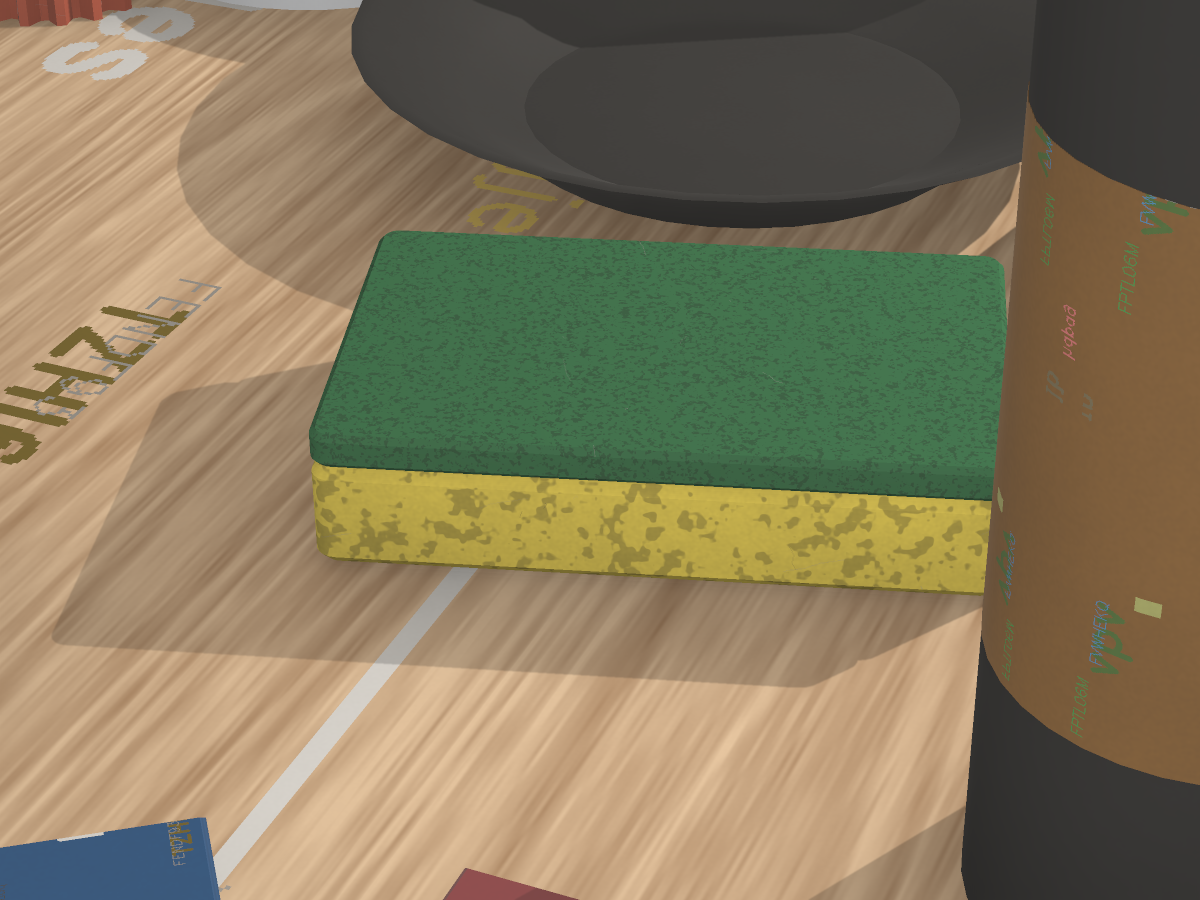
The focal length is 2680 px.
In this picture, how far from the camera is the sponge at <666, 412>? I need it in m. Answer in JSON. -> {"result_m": 0.424}
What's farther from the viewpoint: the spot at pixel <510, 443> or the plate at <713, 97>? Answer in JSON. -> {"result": "plate at <713, 97>"}
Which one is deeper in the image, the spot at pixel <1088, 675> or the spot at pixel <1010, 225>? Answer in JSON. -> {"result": "spot at pixel <1010, 225>"}
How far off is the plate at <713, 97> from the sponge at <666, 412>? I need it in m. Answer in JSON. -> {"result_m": 0.166}
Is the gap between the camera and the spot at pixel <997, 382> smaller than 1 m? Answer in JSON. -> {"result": true}
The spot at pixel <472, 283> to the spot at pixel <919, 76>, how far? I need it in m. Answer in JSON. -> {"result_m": 0.161}
